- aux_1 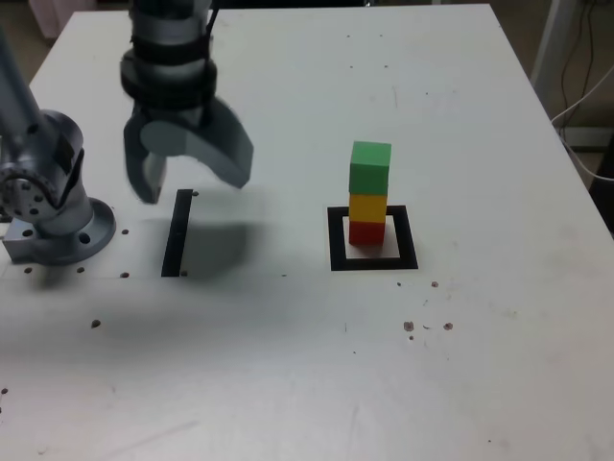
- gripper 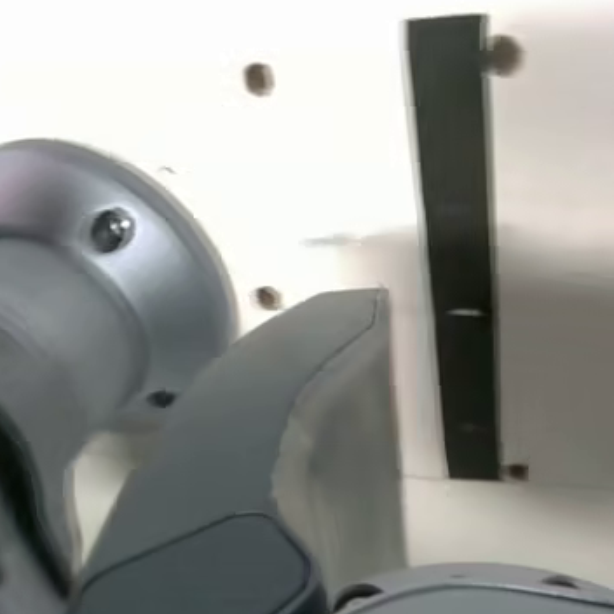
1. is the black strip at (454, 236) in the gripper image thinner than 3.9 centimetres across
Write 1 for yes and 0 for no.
1
